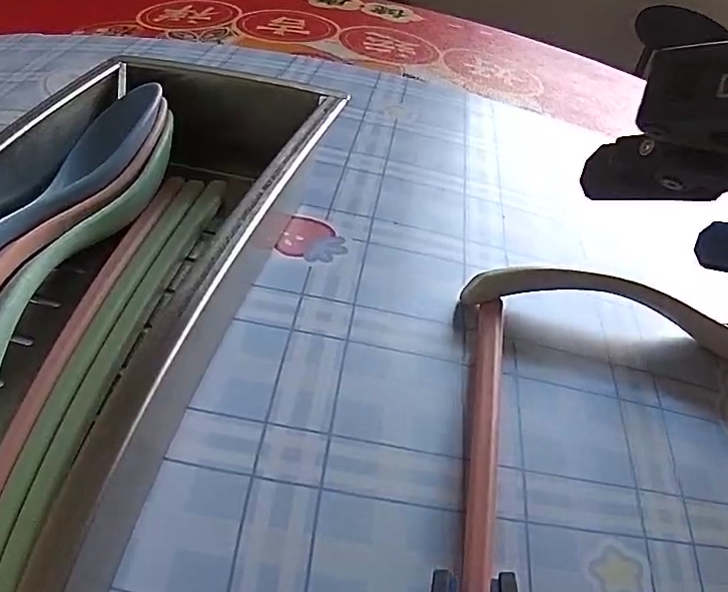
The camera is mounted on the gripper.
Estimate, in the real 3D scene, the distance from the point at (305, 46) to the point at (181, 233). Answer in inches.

Approximately 8.9 inches.

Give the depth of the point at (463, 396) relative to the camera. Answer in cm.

Approximately 16.7 centimeters.

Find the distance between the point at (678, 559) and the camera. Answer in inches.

Approximately 5.3 inches.

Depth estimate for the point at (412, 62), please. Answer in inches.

Approximately 15.1 inches.

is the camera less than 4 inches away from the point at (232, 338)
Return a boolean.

False

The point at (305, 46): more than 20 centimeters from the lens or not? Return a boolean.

True

